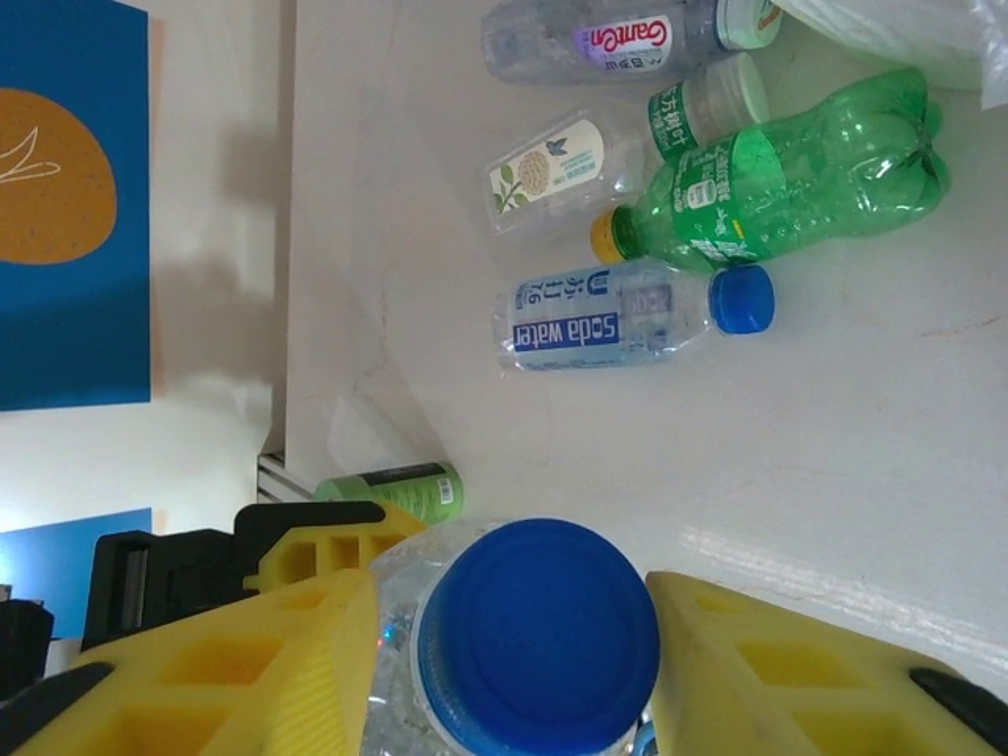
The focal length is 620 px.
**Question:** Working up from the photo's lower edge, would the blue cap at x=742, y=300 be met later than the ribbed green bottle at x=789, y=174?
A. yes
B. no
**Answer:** B

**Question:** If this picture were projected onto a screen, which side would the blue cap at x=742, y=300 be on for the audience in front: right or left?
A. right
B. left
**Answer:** A

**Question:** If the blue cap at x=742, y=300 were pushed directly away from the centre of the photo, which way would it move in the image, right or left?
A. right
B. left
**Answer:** A

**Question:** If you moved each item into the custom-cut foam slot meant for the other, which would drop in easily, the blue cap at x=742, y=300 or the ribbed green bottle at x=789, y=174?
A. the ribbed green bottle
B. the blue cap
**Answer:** B

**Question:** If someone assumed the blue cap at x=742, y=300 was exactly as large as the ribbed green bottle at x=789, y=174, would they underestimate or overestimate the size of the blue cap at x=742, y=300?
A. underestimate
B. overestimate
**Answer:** B

